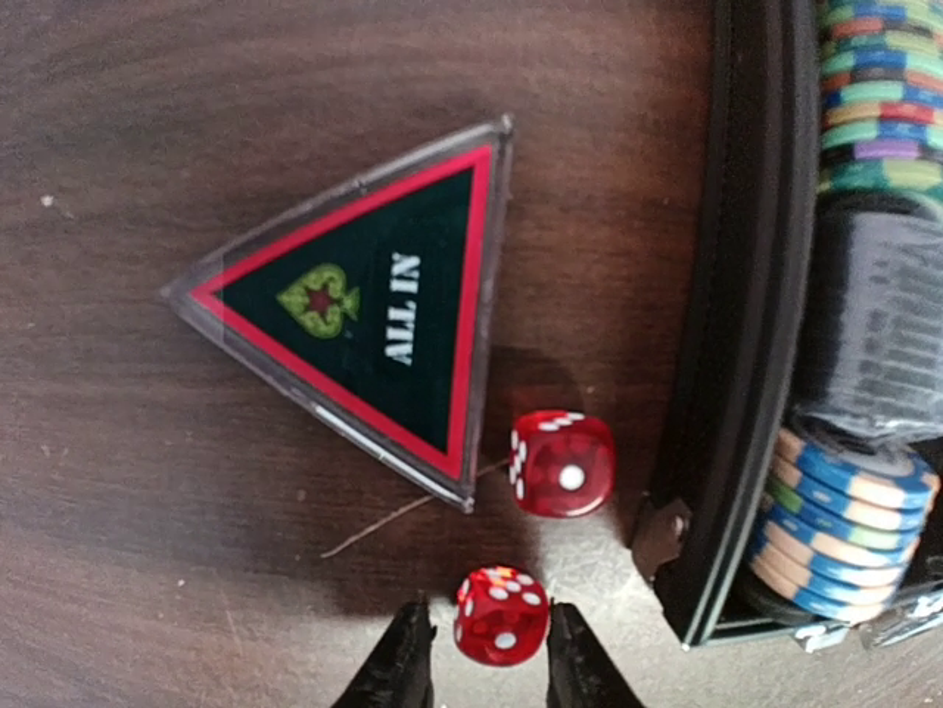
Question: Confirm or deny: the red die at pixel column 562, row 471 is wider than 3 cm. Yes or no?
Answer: no

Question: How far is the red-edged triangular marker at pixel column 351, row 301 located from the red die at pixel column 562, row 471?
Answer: 4.6 cm

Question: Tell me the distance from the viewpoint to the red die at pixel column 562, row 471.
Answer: 8.1 cm

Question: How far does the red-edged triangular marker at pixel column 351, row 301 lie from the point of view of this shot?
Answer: 8.4 cm

